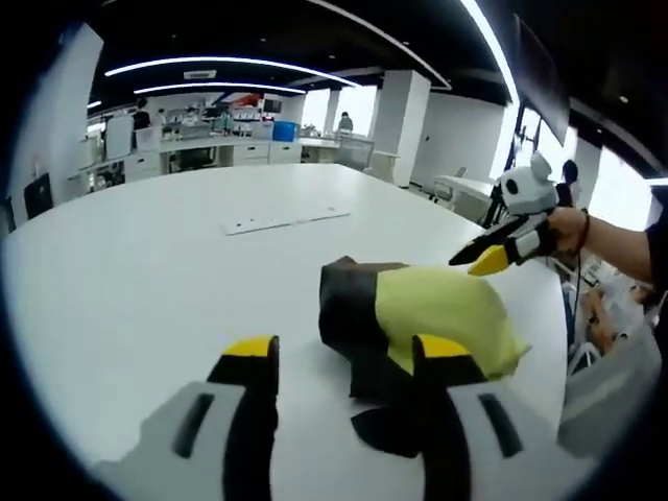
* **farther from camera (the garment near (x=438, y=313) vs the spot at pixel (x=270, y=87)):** the spot at pixel (x=270, y=87)
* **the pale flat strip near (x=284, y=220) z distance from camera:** 0.43 m
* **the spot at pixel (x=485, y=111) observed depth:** 3.30 m
